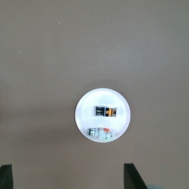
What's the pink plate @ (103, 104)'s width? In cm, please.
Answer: Maybe 18.8 cm.
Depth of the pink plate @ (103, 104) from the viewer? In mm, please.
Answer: 648 mm from the camera.
